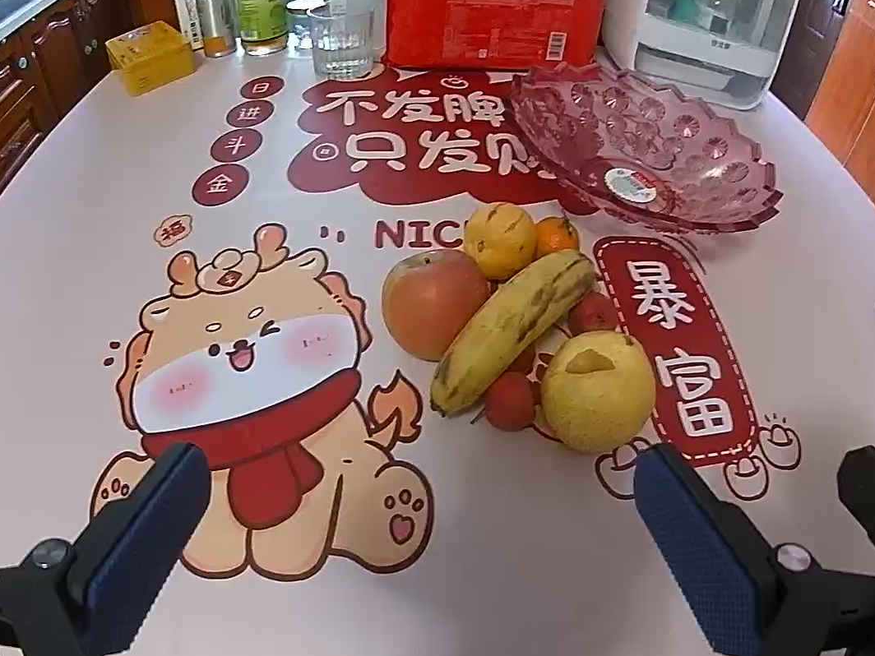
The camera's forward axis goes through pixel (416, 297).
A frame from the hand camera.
Find the small tangerine in the camera frame (x right, y down, z forward) and report its coordinates in centimeters. Answer: (10.4, -5.3, 36.3)
What are the camera-frame x, y, z coordinates of the banana, in centimeters? The axes are x right, y down, z forward. Answer: (5.5, 0.8, 27.9)
How many centimeters is the yellow pear from the camera along each axis? The axes are x right, y down, z forward; give signed x, y, z. Answer: (9.7, 4.8, 25.7)
